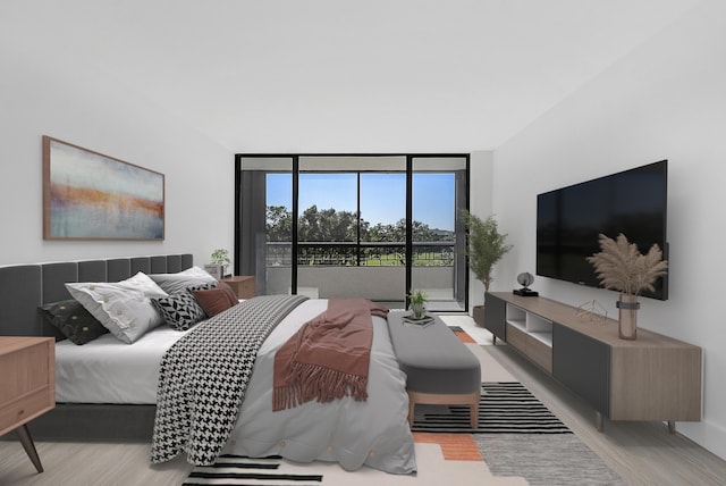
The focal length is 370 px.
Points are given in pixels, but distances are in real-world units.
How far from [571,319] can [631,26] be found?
2053 mm

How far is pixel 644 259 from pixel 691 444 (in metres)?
1.10

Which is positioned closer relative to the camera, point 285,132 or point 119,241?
point 119,241

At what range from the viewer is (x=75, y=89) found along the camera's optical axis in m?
2.85

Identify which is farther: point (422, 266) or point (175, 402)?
point (422, 266)

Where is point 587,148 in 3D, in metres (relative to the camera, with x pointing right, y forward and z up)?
(1.99, 3.33, 0.84)

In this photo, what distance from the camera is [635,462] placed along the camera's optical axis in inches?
79.0

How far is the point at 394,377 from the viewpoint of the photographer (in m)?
2.08

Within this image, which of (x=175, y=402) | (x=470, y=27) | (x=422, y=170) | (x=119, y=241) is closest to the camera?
(x=175, y=402)

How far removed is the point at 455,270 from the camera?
6289 mm

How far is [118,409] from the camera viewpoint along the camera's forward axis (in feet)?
6.96

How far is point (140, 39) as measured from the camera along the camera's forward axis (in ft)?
8.61

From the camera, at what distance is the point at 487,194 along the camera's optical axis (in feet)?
19.0

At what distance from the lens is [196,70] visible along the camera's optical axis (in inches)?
123

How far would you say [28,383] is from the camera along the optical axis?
5.67 feet

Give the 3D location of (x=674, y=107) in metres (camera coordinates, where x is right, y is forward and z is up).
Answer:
(1.99, 2.39, 0.87)

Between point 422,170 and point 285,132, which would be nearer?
point 285,132

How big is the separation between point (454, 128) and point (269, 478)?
414cm

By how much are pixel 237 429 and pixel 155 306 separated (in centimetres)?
116

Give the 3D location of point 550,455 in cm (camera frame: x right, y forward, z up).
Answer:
(104, 207, -118)

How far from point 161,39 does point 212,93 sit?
98 centimetres

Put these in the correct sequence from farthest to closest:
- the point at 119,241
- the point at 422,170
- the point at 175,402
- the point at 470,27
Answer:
the point at 422,170, the point at 119,241, the point at 470,27, the point at 175,402

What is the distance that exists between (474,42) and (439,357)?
2178mm
